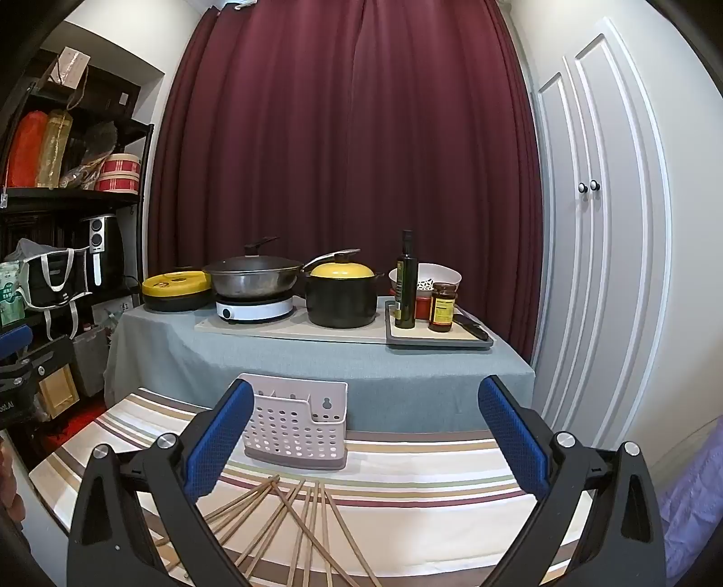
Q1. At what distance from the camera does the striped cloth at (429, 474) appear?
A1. Roughly 15 inches from the viewpoint.

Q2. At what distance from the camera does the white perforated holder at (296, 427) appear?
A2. Roughly 15 inches from the viewpoint.

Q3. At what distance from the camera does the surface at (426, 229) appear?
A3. Roughly 42 inches from the viewpoint.

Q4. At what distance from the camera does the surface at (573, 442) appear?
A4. Roughly 2 inches from the viewpoint.

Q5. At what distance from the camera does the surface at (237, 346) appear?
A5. Roughly 26 inches from the viewpoint.

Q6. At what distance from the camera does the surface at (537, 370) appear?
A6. Roughly 40 inches from the viewpoint.

